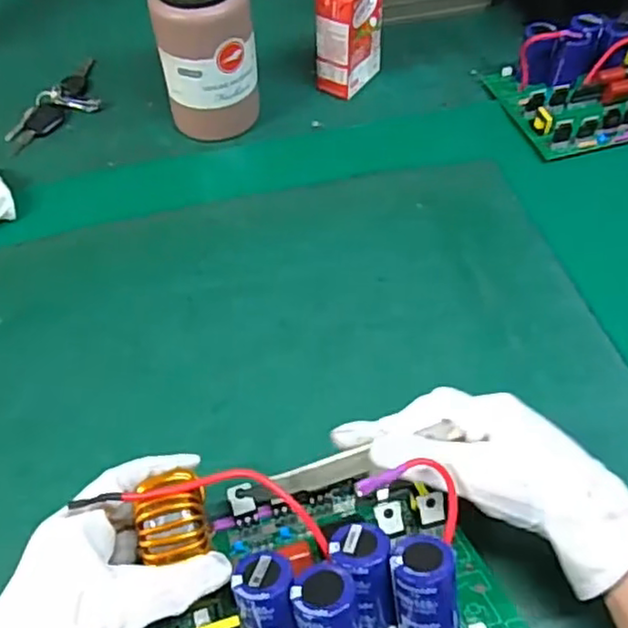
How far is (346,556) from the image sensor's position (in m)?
0.317

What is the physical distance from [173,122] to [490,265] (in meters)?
0.345

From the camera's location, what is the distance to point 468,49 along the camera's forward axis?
28.45 inches

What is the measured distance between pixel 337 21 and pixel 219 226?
225 millimetres

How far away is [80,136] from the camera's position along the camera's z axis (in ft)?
2.153

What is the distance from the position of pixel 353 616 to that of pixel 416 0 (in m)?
0.655

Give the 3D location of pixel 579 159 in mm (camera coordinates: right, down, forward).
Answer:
(243, -142, 611)

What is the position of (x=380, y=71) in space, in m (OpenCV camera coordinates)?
(0.071, -0.262, 0.705)

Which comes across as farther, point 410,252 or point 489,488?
point 410,252

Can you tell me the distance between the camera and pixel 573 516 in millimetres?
346

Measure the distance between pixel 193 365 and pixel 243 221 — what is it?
0.155 meters

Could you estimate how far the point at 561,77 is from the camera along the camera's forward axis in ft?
2.168

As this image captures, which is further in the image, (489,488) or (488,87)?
(488,87)

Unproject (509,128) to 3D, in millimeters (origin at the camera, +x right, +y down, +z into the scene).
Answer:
(187, -178, 634)

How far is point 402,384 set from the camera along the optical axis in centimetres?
47.8

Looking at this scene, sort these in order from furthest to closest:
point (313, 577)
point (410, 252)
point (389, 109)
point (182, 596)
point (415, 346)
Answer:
point (389, 109), point (410, 252), point (415, 346), point (182, 596), point (313, 577)

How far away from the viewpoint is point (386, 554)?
317 mm

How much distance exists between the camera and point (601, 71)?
2.111 feet

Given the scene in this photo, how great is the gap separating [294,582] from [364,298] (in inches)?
10.50

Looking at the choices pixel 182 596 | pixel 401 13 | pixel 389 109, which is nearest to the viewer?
pixel 182 596

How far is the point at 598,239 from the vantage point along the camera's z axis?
553 mm

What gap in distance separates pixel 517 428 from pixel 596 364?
6.15 inches

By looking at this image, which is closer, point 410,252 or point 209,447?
point 209,447
